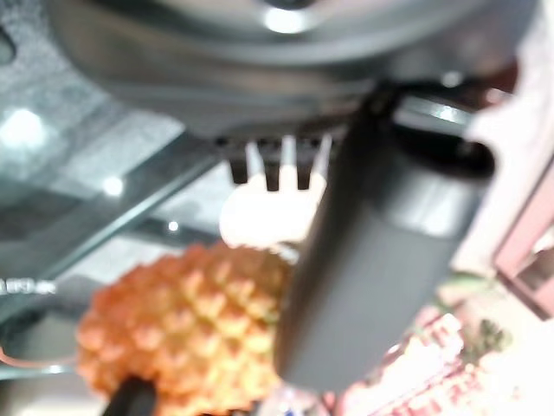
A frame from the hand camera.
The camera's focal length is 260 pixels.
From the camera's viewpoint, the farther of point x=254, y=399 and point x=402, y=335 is point x=254, y=399.
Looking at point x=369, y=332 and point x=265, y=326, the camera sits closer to point x=369, y=332.
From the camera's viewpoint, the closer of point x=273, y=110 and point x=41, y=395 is point x=273, y=110.
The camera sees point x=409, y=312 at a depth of 68 millimeters.
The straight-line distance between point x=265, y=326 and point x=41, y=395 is 871 millimeters.
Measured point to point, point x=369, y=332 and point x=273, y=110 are 65 millimeters apart.
